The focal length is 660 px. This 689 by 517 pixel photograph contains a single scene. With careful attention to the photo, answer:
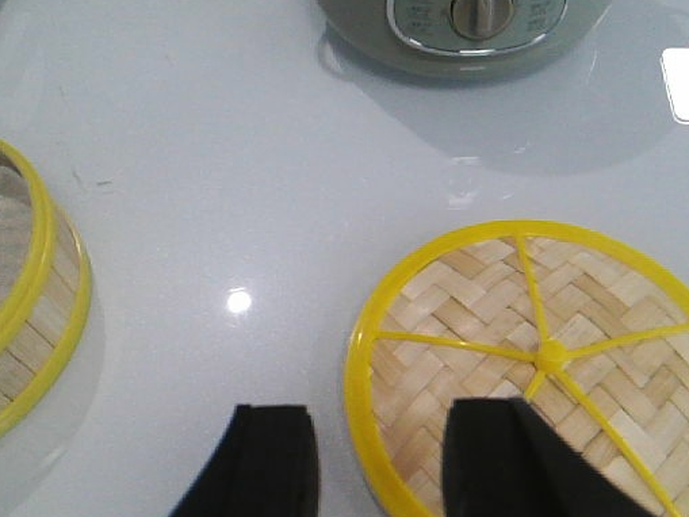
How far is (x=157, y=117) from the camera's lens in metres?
0.532

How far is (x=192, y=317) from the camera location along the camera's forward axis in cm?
43.0

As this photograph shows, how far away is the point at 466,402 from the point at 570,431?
251mm

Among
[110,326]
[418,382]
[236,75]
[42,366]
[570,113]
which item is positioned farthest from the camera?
[236,75]

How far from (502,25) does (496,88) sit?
0.271ft

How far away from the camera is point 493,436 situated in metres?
0.102

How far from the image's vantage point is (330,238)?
45.8cm

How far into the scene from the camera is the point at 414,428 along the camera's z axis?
1.155 feet

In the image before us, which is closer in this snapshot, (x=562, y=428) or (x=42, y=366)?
(x=562, y=428)

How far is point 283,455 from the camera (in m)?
0.097

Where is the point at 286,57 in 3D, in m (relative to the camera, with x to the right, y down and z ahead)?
(-0.048, -0.167, 0.563)

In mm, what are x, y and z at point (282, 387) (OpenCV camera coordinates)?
(-37, 77, 400)

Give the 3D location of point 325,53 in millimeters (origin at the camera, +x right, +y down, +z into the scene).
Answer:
(-16, -171, 562)

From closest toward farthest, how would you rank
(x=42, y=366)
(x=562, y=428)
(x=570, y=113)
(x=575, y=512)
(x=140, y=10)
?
(x=575, y=512) < (x=562, y=428) < (x=42, y=366) < (x=570, y=113) < (x=140, y=10)

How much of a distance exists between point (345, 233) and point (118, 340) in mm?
162

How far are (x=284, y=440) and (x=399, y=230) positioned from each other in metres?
0.364

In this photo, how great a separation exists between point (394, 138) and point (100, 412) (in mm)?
278

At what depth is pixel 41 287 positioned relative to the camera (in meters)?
0.382

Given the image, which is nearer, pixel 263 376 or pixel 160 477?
pixel 160 477

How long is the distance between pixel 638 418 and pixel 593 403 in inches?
0.95

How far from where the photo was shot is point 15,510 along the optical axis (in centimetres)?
37.0

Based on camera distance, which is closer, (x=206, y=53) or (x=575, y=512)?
(x=575, y=512)

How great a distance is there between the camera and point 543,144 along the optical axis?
494 mm
